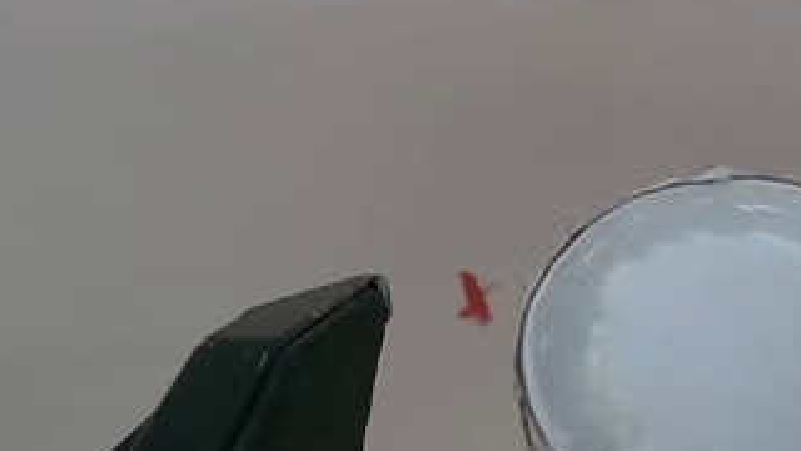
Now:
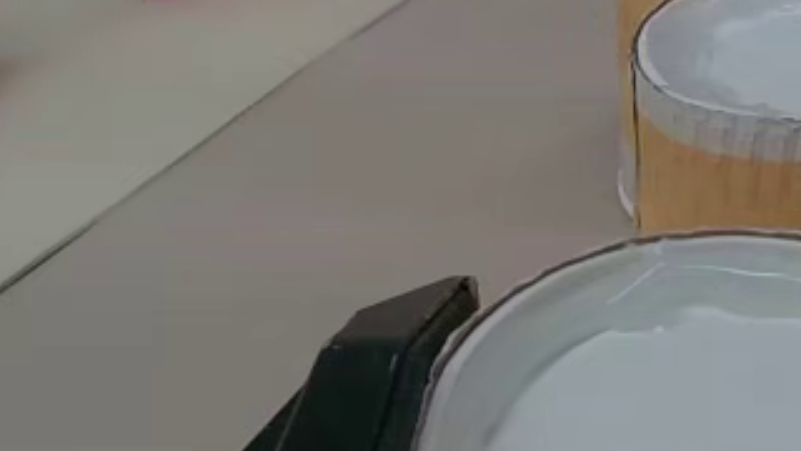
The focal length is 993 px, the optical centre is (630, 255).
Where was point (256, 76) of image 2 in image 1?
out of view
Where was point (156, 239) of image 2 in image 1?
out of view
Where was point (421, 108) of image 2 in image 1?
out of view
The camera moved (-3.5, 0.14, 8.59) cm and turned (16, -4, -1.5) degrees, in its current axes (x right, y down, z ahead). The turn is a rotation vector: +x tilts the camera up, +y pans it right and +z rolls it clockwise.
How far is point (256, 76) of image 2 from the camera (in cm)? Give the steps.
Match in image 1: out of view, so can't triangulate
Depth: about 35.5 cm
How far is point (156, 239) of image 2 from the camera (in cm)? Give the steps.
Match in image 1: out of view, so can't triangulate
Depth: about 27.2 cm
